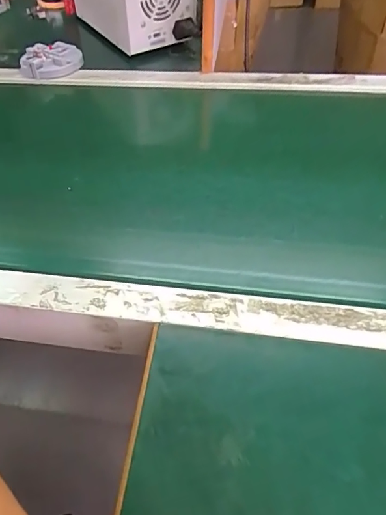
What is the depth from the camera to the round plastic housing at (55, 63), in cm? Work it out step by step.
Edge pixels: (19, 63), (83, 57)
Real size parallel to the image plane ≈ 10.8 cm
Size in the image = √((83 − 19)² + (63 − 57)²) = 64 px
Focal length ≈ 440 px
Distance = focal length × real size ÷ size in the image = 440 × 10.8 ÷ 64 = 74.2 cm
